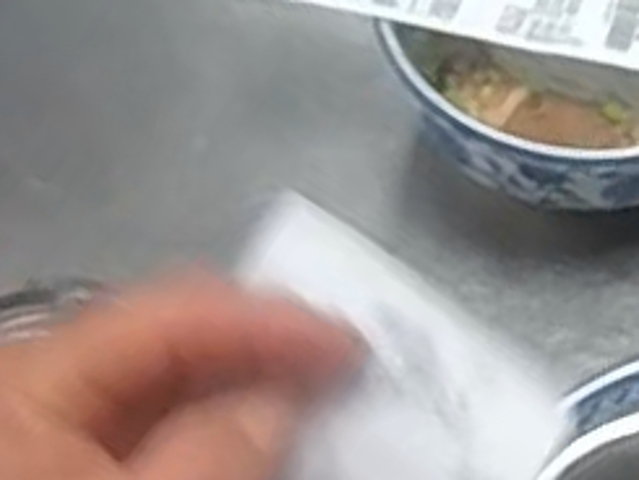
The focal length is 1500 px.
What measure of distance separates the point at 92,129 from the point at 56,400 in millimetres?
398

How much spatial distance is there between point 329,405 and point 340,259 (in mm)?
32

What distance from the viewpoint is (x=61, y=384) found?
11.72 inches

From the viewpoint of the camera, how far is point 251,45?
0.69 meters

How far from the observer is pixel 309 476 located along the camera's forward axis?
315 mm

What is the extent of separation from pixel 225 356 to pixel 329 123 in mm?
375

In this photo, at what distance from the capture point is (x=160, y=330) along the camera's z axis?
0.977ft

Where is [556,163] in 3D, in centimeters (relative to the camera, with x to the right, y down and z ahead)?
(9.1, -2.9, 57.0)

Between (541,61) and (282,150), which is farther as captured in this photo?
(282,150)

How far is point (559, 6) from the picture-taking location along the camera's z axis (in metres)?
0.59

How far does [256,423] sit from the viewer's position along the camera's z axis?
31.0 cm

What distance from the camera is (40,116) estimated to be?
0.69 m

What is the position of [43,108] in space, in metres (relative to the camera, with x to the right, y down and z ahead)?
(-0.123, -0.058, 0.692)

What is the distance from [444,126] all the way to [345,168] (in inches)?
3.31

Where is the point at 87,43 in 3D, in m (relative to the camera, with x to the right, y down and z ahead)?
(-0.105, -0.089, 0.708)

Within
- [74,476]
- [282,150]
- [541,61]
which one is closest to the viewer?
[74,476]

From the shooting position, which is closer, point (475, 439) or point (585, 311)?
point (475, 439)

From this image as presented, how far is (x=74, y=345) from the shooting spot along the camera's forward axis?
298 mm

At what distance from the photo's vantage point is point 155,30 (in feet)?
2.32

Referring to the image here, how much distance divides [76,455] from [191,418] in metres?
0.02

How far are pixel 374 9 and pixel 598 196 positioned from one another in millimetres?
114

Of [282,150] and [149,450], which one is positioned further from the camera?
[282,150]

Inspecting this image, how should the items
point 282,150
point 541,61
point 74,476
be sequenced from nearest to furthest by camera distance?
1. point 74,476
2. point 541,61
3. point 282,150
